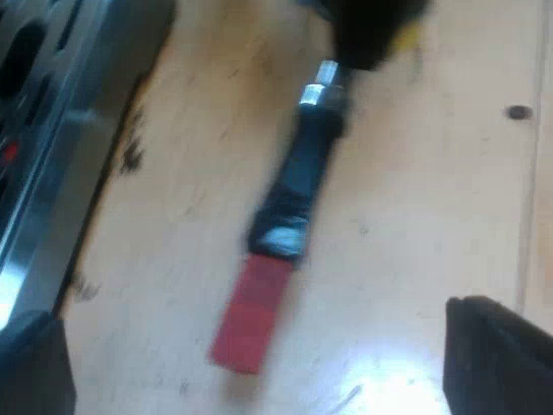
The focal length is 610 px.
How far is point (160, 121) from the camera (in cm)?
39.0
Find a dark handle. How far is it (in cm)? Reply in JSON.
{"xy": [281, 226], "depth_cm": 30.6}
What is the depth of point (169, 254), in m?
0.350
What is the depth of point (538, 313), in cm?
30.5
